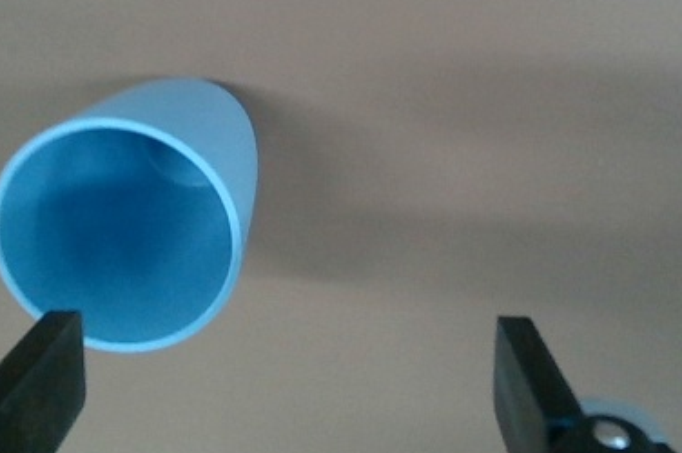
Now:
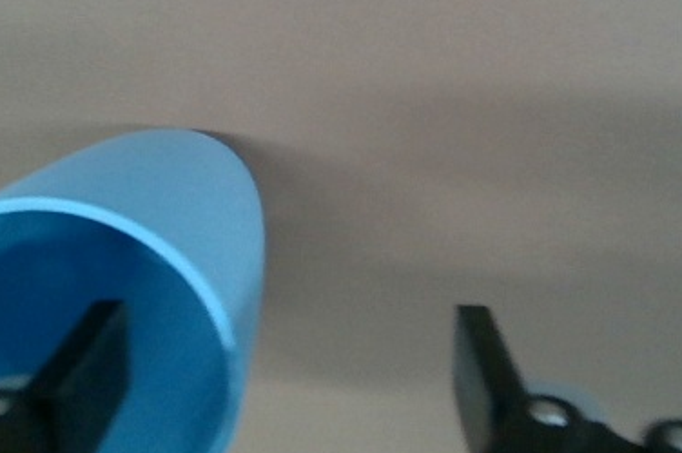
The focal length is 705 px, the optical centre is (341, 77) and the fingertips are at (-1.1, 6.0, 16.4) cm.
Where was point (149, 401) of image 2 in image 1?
[172, 274]
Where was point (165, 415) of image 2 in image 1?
[185, 282]
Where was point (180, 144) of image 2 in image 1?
[195, 89]
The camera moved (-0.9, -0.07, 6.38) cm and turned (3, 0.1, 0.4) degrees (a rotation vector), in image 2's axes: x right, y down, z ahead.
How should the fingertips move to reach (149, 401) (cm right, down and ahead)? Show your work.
Same point in image 1: (172, 274)
Lens distortion: small
Corrected for the turn = (172, 274) rotated by (-3, -0.1, -0.4) degrees = (169, 316)
Parallax in y = 316 - 401 = -85 px
Pixels from centre = 316 - 77 = 239 px
Depth = (focal length * move down - pixels from centre * move ahead) / parallax = (705 * (-0.07) - 239 * 6.38) / (-85) = (-49.35 - 1524.82) / (-85) = -1574.17 / (-85) = 18.5 cm
Right of the camera = (x - centre x) * depth / focal length = (149 - 341) * 18.5 / 705 = -5.0 cm
Down from the camera = (y - centre y) * depth / focal length = (401 - 77) * 18.5 / 705 = 8.5 cm
From the fingertips = (right, down, depth) - fingertips = (-5.0, 8.5, 18.5) - (-1.1, 6.0, 16.4) = (-3.9, 2.5, 2.1) cm
Between the fingers? no
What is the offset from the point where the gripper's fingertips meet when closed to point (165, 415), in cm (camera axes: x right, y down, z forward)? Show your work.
Same point in image 1: (185, 282)
Lens distortion: small
Corrected for the turn = (185, 282) rotated by (-3, -0.1, -0.4) degrees = (183, 324)
Parallax in y = 324 - 415 = -91 px
Pixels from centre = 324 - 77 = 247 px
Depth = (focal length * move down - pixels from centre * move ahead) / parallax = (705 * (-0.07) - 247 * 6.38) / (-91) = (-49.35 - 1575.86) / (-91) = -1625.21 / (-91) = 17.9 cm
Right of the camera = (x - centre x) * depth / focal length = (165 - 341) * 17.9 / 705 = -4.5 cm
Down from the camera = (y - centre y) * depth / focal length = (415 - 77) * 17.9 / 705 = 8.6 cm
From the fingertips = (right, down, depth) - fingertips = (-4.5, 8.6, 17.9) - (-1.1, 6.0, 16.4) = (-3.4, 2.6, 1.5) cm
Between the fingers? no
